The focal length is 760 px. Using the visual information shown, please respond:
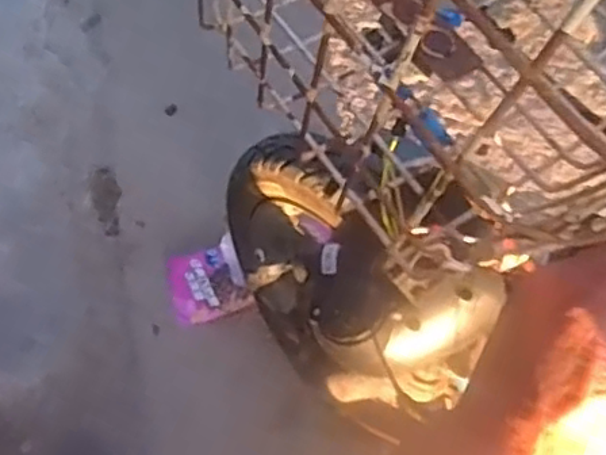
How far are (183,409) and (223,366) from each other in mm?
66

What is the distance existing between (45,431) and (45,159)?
34.9cm

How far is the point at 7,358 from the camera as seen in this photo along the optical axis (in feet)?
2.77

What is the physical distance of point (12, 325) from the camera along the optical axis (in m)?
0.86

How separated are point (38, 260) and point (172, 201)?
0.18m

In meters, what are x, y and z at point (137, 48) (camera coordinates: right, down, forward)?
(-0.247, -0.267, 1.100)

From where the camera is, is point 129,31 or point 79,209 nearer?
point 79,209

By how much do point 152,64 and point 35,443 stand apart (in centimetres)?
54.0

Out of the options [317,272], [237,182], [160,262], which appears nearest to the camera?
[317,272]

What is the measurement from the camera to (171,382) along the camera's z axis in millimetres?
875

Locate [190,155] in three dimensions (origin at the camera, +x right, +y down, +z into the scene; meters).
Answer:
(-0.151, -0.096, 1.001)

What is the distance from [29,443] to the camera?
2.768 feet

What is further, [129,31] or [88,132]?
[129,31]

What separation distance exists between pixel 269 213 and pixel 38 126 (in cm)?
41.7

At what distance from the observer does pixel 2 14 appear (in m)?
1.05

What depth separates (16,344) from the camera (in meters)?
0.85

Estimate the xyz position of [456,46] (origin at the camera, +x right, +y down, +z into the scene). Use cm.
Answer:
(8.9, -10.6, 45.4)

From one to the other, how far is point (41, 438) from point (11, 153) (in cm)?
36.6

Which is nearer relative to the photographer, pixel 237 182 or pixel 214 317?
pixel 237 182

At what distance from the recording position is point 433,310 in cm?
45.2

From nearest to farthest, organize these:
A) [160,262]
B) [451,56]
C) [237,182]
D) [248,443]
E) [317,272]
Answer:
[451,56], [317,272], [237,182], [248,443], [160,262]

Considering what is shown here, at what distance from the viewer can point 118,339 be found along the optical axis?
0.89 m

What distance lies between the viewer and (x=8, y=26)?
1.05 metres
